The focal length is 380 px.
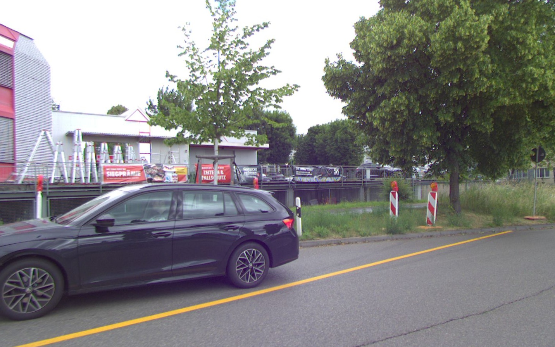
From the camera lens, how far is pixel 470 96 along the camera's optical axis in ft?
43.2

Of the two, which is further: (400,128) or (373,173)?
(373,173)

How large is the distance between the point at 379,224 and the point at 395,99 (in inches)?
154

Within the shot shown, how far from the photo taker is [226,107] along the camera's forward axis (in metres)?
10.2

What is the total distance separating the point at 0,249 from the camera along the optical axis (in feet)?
13.9

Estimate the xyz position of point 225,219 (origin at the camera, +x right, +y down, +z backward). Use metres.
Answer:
(-0.72, 0.61, -5.32)

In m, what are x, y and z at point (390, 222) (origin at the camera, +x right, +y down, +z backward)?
(3.19, 1.33, -10.77)

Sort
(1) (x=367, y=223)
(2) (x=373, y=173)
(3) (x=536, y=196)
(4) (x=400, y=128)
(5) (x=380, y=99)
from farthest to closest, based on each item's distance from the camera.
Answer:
(2) (x=373, y=173) → (3) (x=536, y=196) → (5) (x=380, y=99) → (4) (x=400, y=128) → (1) (x=367, y=223)

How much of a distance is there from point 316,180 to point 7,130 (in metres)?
16.0

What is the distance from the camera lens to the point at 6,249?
13.9ft

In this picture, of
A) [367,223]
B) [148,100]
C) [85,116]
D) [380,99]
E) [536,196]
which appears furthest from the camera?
[148,100]

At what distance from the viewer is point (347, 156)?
64500 millimetres

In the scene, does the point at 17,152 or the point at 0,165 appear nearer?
the point at 0,165

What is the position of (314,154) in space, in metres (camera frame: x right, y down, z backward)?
(7.31, -3.63, -76.16)

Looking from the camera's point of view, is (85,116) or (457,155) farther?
(85,116)

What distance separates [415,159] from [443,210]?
2.29 meters

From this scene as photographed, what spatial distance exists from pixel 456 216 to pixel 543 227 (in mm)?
4103

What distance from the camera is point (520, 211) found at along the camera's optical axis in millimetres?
16247

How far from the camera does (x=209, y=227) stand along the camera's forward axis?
17.2ft

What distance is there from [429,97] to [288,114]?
196 ft

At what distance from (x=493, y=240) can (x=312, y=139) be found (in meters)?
66.5

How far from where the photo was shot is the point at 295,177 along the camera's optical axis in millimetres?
23041

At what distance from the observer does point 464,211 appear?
15.1 m
